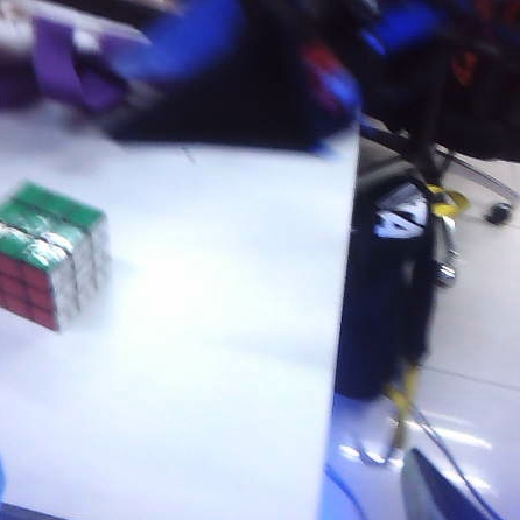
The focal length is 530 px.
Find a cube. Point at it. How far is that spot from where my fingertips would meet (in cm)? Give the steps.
Where the fingertips would meet: at (198, 454), depth: about 9.5 cm
Cube: at (39, 258), depth: about 29.3 cm
Ahead = object depth - fingertip depth = 29.3 - 9.5 = 19.8 cm
Right of the fingertips: about -10.7 cm
Down from the fingertips: about -2.9 cm
Total distance = sqrt(ahead^2 + right^2 + down^2) = sqrt(19.8^2 + (-10.7)^2 + (-2.9)^2) = 22.7 cm
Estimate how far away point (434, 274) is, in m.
1.069
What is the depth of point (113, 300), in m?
0.349
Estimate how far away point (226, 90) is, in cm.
19.6
